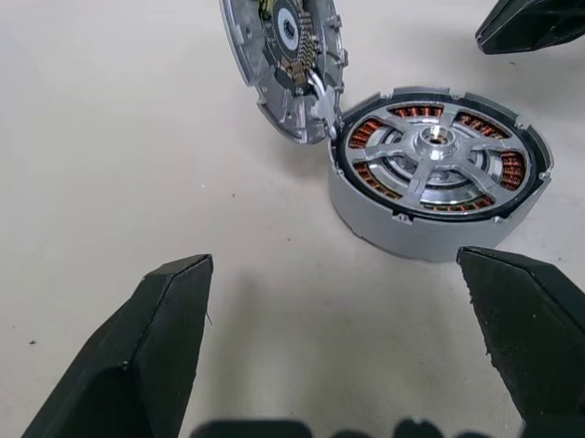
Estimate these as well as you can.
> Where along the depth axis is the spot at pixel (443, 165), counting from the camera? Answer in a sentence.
That's 14.1 cm.
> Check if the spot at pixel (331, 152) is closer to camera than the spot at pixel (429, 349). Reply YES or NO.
NO.
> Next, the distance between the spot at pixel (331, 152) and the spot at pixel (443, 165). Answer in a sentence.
I'd say 4.4 cm.
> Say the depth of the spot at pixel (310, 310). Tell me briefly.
Roughly 13.4 cm.
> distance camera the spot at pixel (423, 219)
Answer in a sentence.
It's roughly 12.8 cm from the lens.
